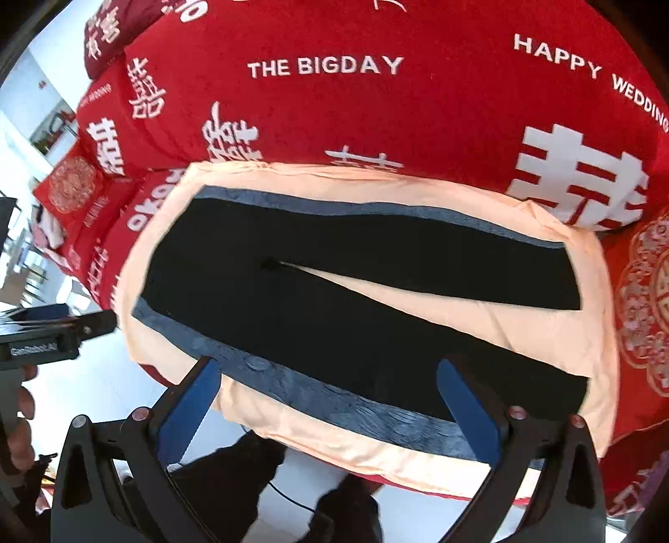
**depth from camera for pixel (170, 227)
I need it in cm. A rough figure will do.**
52

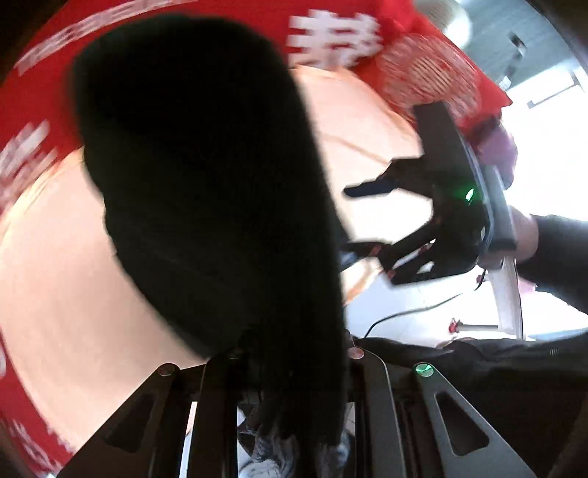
**depth from camera for pixel (393, 122)
I need it in cm. A rough figure will do.**
55

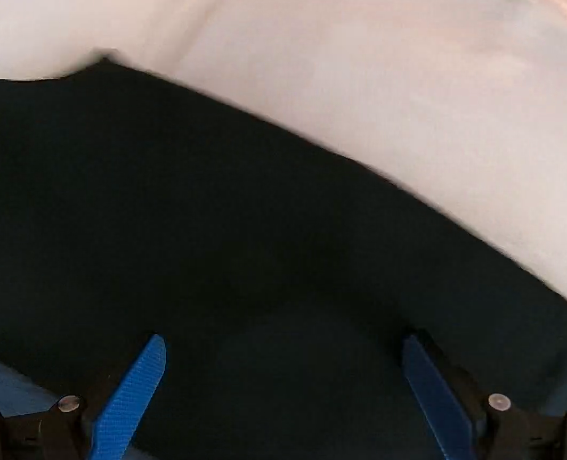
**depth from camera for pixel (193, 305)
I need it in cm. A rough figure will do.**
12

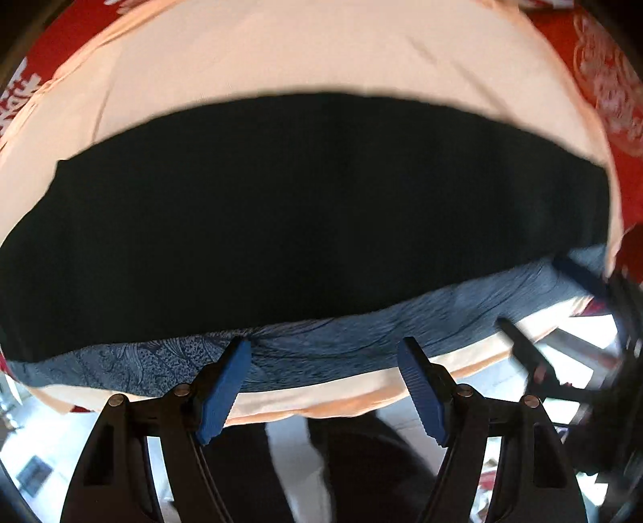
**depth from camera for pixel (304, 168)
I need it in cm. A rough figure will do.**
15

